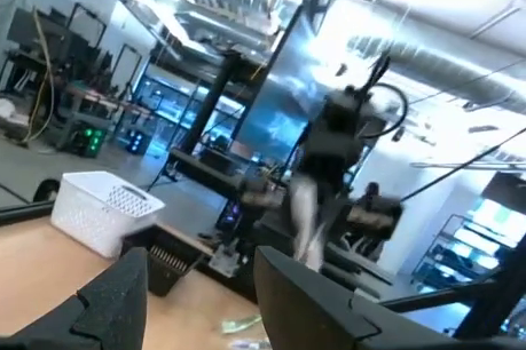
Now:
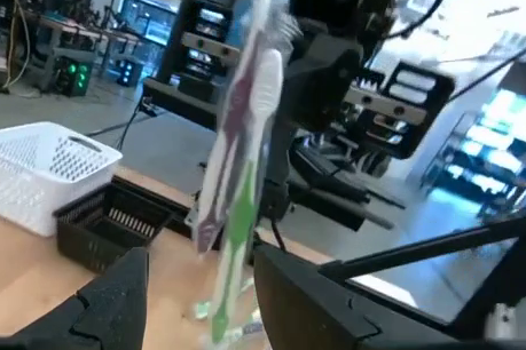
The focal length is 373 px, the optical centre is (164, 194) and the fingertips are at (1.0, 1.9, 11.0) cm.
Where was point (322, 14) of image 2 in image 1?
[327, 120]
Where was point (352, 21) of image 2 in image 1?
[352, 126]
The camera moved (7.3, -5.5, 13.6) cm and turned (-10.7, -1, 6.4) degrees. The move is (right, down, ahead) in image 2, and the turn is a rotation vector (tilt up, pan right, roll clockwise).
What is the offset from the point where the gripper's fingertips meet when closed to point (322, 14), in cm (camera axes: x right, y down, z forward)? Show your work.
Same point in image 1: (327, 120)
Lens distortion: small
Without the rotation = (327, 120) rotated by (10.7, 1, -6.4) degrees = (331, 23)
Shift in x = 331 − 322 = 9 px, too small to triangulate
Depth by eye ≈ 25.4 cm
Right of the camera ≈ 10.9 cm
Down from the camera ≈ -12.5 cm
From the fingertips = (right, down, depth) − fingertips = (10.9, -12.5, 25.4) − (1.0, 1.9, 11.0) = (9.9, -14.4, 14.4) cm
Between the fingers? no
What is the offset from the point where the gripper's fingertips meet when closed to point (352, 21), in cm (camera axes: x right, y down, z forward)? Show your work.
Same point in image 1: (352, 126)
Lens distortion: small
Without the rotation = (352, 126) rotated by (10.7, 1, -6.4) degrees = (358, 27)
Shift in x = 358 − 352 = 6 px, too small to triangulate
Depth by eye ≈ 24.8 cm
Right of the camera ≈ 12.7 cm
Down from the camera ≈ -11.7 cm
From the fingertips = (right, down, depth) − fingertips = (12.7, -11.7, 24.8) − (1.0, 1.9, 11.0) = (11.7, -13.6, 13.8) cm
Between the fingers? no
